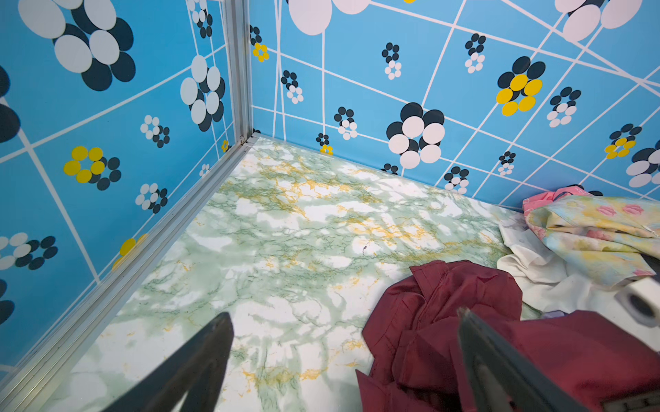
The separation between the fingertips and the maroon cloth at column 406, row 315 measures 31 centimetres.
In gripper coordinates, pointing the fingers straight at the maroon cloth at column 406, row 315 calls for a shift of 10 centimetres to the right and 23 centimetres down.
